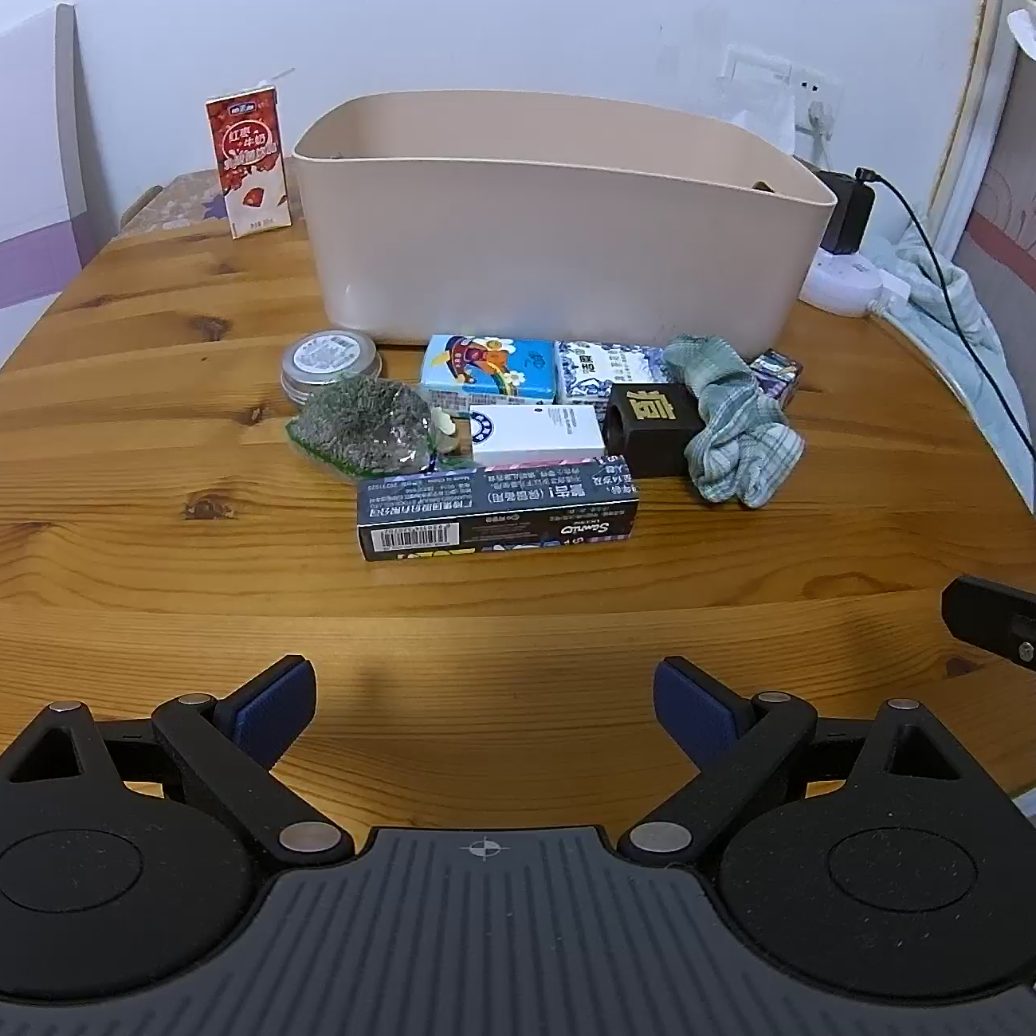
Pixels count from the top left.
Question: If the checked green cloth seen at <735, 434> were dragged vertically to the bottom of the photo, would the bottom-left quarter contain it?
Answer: no

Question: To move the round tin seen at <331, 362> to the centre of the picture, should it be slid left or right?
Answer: right

